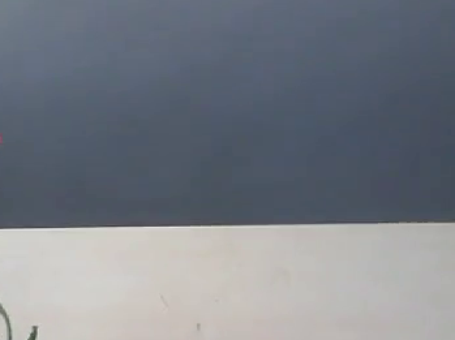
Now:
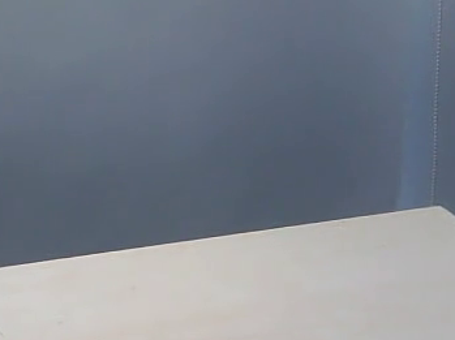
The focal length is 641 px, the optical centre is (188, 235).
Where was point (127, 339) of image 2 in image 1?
[276, 330]
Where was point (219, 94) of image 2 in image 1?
[390, 53]
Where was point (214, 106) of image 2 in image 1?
[383, 64]
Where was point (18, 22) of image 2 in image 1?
out of view
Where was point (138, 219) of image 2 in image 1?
[287, 169]
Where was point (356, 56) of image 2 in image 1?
out of view
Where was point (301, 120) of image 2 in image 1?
out of view
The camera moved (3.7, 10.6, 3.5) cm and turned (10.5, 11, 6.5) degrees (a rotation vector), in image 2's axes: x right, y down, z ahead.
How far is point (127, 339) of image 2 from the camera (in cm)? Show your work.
In image 1: (276, 330)
Lens distortion: small
Corrected for the turn = (276, 330) rotated by (-10.5, -11, -6.5) degrees = (171, 449)
Disparity in y = 449 - 339 = 110 px
Pixels from centre = 449 - 235 = 214 px
Depth = (focal length × move down - pixels from centre × move ahead) / disparity = (641 × 10.6 - 214 × 3.5) / 110 = (6794.6 - 749) / 110 = 6045.6 / 110 = 55.0 cm
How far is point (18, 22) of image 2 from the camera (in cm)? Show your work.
In image 1: out of view, so can't triangulate
Depth by eye ≈ 87.8 cm
